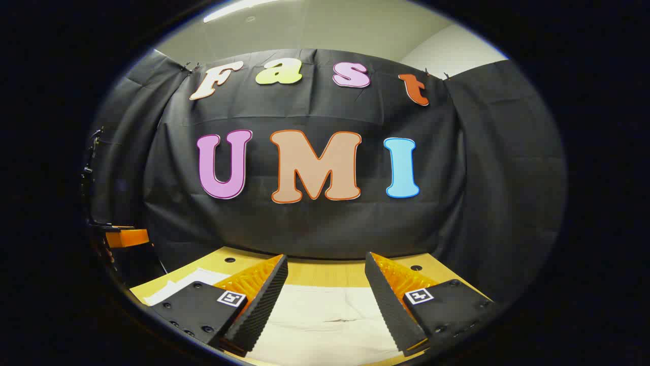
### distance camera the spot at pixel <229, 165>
Approximately 54.9 centimeters

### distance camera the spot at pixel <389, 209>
Approximately 65.0 centimeters

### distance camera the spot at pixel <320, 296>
Approximately 41.5 centimeters

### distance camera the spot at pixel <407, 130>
Approximately 66.7 centimeters

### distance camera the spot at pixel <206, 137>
Approximately 52.0 centimeters

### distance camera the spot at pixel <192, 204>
Approximately 52.8 centimeters

